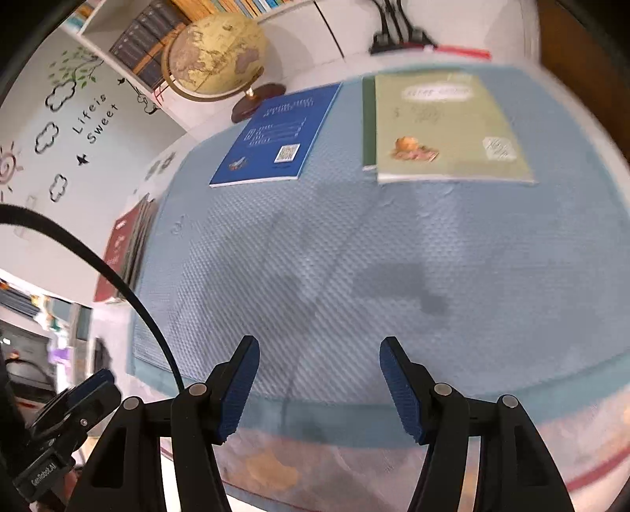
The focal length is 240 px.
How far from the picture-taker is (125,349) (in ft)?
1.05

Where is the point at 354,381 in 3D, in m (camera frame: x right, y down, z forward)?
(0.027, 0.075, 0.163)

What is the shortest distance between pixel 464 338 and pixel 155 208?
0.57 metres

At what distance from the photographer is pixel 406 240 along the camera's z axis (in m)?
0.18

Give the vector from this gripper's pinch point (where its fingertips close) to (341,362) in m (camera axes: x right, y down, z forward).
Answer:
(0.017, 0.027, 0.044)

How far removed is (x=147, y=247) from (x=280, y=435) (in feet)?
1.34

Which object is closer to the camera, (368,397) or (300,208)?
(368,397)

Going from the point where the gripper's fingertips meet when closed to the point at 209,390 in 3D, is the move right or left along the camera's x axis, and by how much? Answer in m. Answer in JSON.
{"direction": "left", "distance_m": 0.039}

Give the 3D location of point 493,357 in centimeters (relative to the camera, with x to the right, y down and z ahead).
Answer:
(12.0, 5.4, 12.7)

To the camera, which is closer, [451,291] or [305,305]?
[451,291]

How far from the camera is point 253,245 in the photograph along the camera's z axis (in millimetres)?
250

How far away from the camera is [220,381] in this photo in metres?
0.08

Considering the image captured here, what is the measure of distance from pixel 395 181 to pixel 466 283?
0.11 meters

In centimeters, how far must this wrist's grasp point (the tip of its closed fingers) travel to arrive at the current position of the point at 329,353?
5.5

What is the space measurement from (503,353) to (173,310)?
35.4cm

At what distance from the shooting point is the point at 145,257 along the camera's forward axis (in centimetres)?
37.1

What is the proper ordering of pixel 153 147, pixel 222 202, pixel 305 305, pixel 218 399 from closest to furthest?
pixel 218 399, pixel 305 305, pixel 222 202, pixel 153 147

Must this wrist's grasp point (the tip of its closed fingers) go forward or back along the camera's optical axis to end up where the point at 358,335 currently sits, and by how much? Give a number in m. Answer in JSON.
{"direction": "forward", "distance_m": 0.045}

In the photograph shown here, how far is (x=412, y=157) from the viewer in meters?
0.20

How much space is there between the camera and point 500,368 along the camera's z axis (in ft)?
0.40

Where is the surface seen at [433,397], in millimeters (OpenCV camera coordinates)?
(40, 41, 69)

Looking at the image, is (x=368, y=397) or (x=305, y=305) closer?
(x=368, y=397)

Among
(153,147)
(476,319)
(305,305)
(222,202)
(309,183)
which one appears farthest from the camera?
(153,147)

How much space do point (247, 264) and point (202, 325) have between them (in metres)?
0.09

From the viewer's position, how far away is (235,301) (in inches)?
9.26

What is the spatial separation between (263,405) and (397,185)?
0.748 ft

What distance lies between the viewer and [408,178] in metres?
0.20
